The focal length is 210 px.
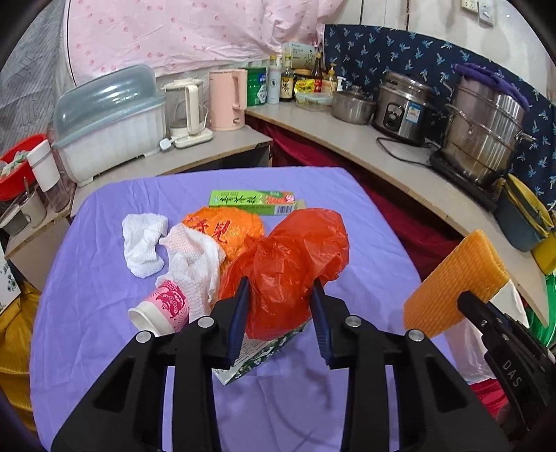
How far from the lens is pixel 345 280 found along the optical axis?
0.291 meters

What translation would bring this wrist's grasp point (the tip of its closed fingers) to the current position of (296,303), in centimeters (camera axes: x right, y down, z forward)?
(1.0, 0.8, -1.8)

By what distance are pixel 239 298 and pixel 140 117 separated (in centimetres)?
63.7

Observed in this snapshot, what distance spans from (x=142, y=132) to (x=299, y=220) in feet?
2.059

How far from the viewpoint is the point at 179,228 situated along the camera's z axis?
0.260 metres

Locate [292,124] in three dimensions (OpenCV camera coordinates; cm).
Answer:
(4.6, -34.2, 66.8)

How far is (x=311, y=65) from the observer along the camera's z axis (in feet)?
3.061

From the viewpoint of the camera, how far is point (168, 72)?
1.928ft

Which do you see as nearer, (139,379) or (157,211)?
(139,379)

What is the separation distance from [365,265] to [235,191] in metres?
0.251

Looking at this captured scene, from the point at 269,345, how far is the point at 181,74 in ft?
3.049

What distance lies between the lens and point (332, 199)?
16.74 inches

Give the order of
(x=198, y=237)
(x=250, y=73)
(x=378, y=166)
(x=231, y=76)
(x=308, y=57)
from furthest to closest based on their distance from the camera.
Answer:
(x=308, y=57), (x=250, y=73), (x=231, y=76), (x=378, y=166), (x=198, y=237)

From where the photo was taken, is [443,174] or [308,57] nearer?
[443,174]

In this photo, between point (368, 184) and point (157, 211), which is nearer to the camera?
point (157, 211)

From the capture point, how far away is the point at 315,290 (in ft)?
0.341

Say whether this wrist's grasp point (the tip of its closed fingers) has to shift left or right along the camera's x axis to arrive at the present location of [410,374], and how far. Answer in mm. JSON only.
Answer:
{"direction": "right", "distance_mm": 44}

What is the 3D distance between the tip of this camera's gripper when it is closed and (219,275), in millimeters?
105

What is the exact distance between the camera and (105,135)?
1.370 feet

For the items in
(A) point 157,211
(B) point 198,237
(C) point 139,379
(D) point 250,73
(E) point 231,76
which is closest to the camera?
(C) point 139,379

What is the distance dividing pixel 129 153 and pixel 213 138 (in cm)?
29.8

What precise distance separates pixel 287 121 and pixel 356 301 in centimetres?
63.6

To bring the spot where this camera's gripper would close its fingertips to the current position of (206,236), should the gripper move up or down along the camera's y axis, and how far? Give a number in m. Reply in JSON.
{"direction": "up", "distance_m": 0.022}

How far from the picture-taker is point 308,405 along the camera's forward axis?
0.166 metres

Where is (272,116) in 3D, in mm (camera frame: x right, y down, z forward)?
(-25, -406, 728)

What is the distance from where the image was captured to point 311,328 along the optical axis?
236mm

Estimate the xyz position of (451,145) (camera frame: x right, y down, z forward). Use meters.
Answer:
(0.527, -0.244, 0.462)
